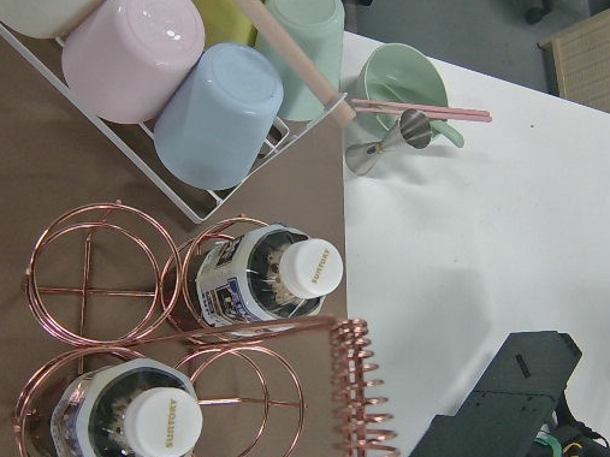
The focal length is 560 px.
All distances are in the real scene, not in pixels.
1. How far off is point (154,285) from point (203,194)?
That's roughly 9.1 centimetres.
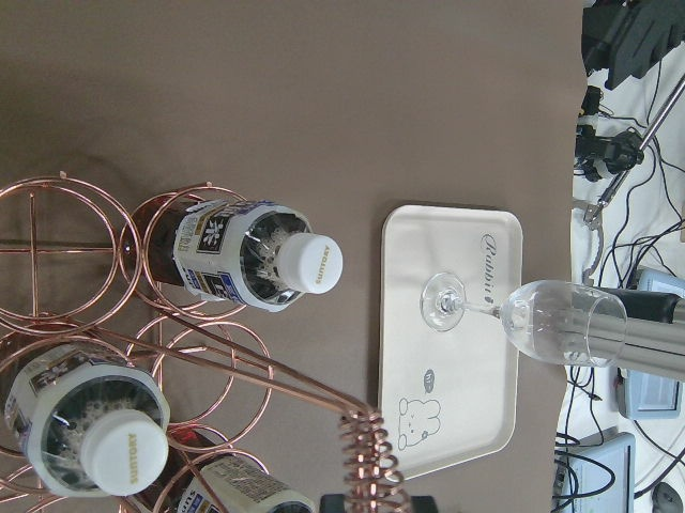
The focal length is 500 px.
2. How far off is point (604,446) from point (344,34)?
That's roughly 86.7 centimetres.
